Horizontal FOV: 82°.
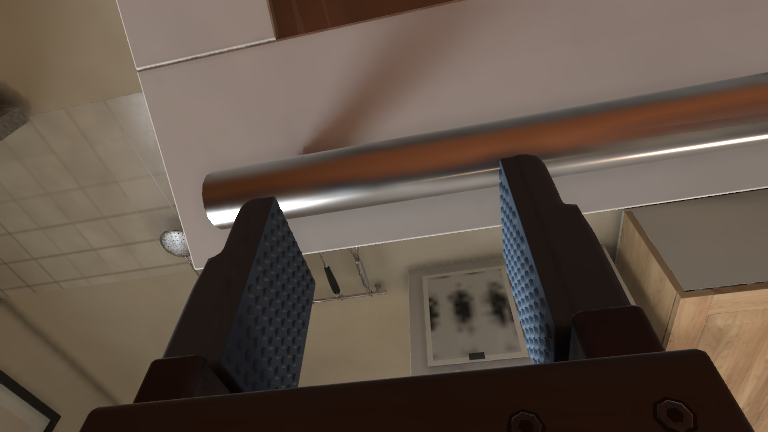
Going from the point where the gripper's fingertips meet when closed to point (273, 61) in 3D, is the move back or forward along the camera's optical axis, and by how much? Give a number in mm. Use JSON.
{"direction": "forward", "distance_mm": 68}

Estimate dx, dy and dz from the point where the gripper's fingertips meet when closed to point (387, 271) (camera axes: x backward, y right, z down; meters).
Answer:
(-1.310, 0.008, 0.176)

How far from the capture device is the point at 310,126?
205mm

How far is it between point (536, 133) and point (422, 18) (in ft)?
0.272

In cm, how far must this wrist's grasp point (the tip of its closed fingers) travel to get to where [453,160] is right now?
3.0

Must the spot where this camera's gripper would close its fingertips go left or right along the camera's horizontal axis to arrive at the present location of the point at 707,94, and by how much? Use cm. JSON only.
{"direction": "right", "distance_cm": 9.2}

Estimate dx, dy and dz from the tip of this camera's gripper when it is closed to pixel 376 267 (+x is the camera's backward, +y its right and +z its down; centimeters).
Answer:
(-130.0, -2.8, 16.2)

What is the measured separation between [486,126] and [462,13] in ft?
0.231

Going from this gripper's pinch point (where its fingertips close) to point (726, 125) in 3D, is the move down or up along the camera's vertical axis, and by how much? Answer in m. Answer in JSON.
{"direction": "up", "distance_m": 0.030}

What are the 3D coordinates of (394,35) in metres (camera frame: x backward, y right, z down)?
(-0.191, 0.005, -0.078)

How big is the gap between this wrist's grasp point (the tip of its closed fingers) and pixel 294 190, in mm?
40

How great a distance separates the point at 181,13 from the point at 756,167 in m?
0.258

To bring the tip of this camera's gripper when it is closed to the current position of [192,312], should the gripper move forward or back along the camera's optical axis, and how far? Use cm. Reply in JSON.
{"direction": "back", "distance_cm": 3.7}

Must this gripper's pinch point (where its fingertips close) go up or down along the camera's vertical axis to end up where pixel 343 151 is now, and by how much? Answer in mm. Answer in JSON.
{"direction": "up", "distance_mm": 25}

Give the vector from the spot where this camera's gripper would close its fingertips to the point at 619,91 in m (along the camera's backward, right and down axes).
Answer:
(-0.056, 0.095, -0.056)

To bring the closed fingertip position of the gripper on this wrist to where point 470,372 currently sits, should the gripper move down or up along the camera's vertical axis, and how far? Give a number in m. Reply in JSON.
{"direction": "down", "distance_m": 0.019}

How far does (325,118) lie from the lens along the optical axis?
20.3cm

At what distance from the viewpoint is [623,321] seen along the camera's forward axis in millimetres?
71

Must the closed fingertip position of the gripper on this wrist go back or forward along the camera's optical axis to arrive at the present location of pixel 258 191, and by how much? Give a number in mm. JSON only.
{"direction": "forward", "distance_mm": 20}

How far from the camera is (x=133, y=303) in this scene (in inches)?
61.77
